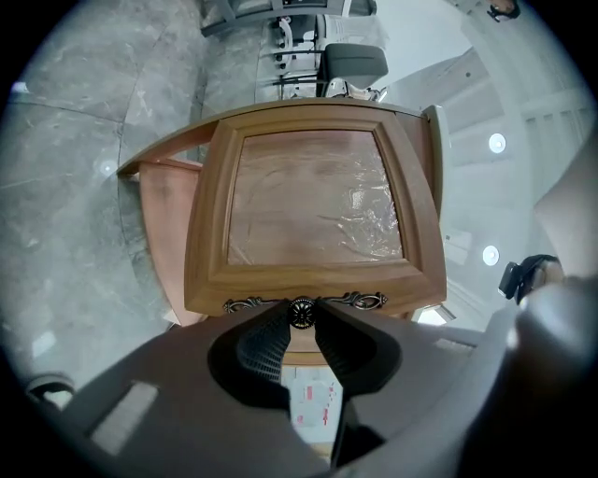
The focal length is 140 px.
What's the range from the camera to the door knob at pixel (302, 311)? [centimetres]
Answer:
9.9
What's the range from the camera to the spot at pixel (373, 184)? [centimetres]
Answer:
14.4
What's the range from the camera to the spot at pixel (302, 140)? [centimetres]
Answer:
15.7
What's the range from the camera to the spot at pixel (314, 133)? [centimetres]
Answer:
15.8
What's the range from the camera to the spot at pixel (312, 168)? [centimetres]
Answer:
15.0
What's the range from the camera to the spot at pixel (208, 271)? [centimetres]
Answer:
13.0
